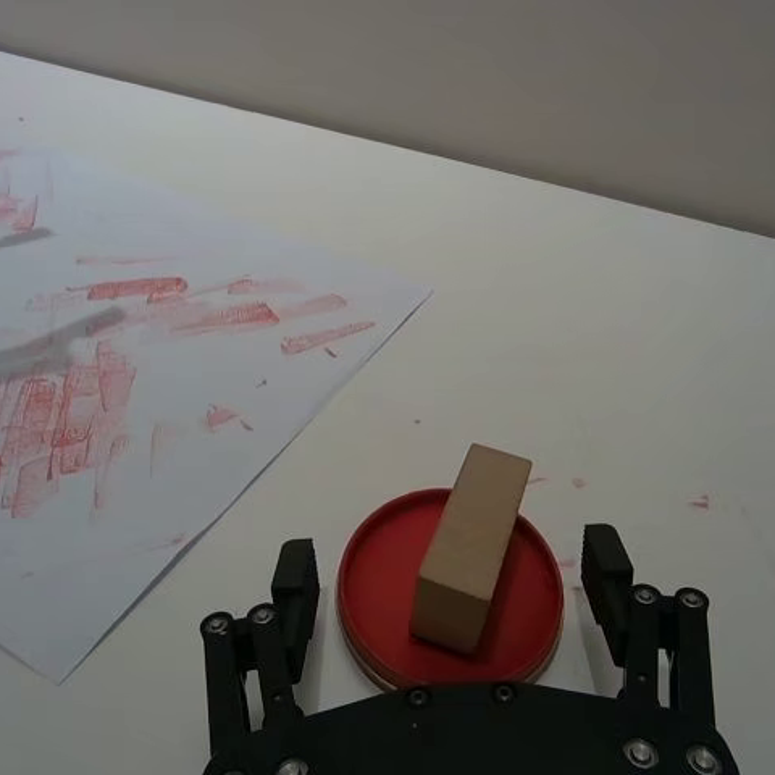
[request] How long do you think the stamp is? No need to be exact.
[reply] roughly 2 in
[request] teleop here, will the stamp fit between the pads at 1.2 in open?
[reply] yes
[request] Estimate how far from the lens the paper is. No need to be exact.
[reply] roughly 9 in
[request] For this image, determine the depth of the table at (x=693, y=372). No need to be exact.
[reply] roughly 11 in
